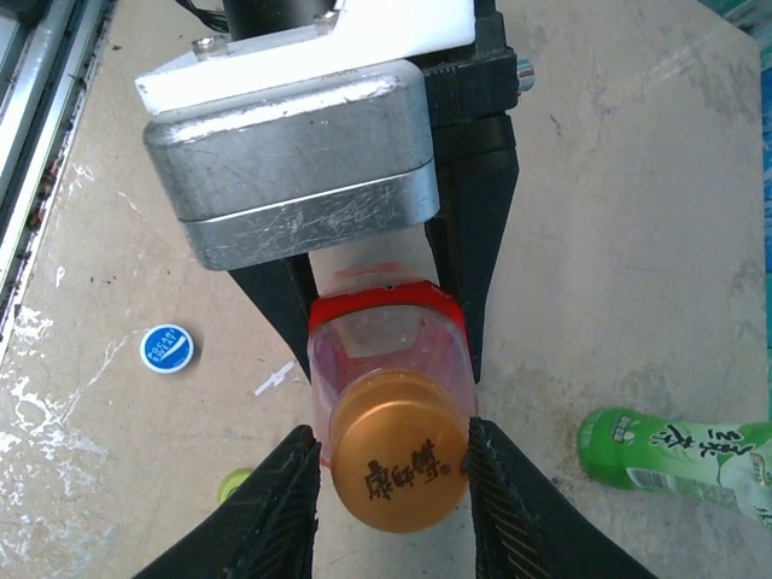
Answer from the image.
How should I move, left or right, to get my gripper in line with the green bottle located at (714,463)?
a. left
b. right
b

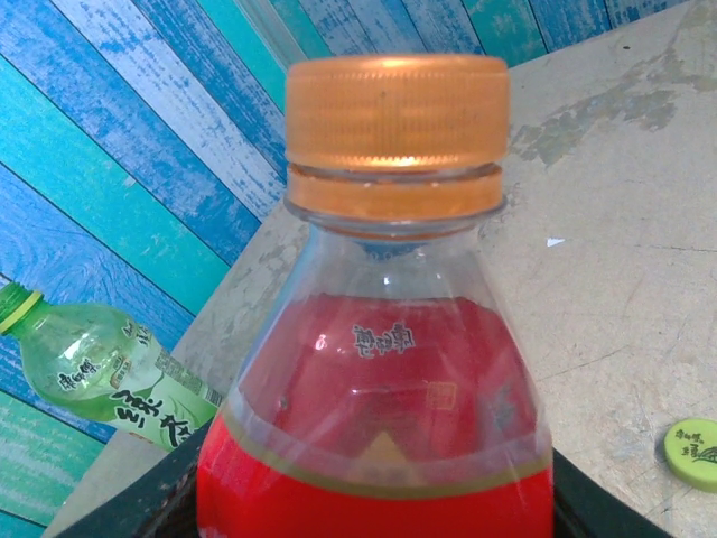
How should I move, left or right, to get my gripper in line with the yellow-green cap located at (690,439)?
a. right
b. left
a

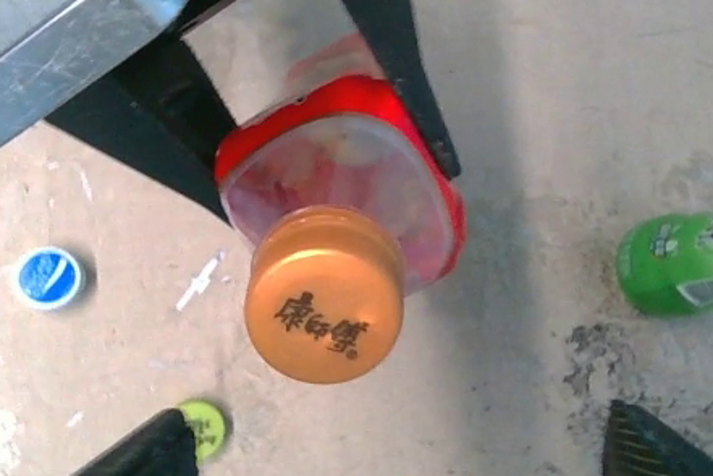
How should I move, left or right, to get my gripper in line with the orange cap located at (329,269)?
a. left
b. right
a

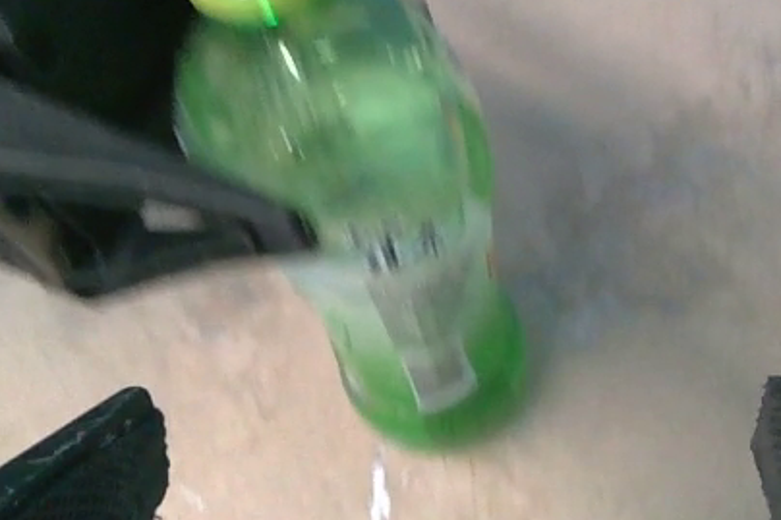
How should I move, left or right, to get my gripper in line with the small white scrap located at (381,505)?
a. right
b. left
b

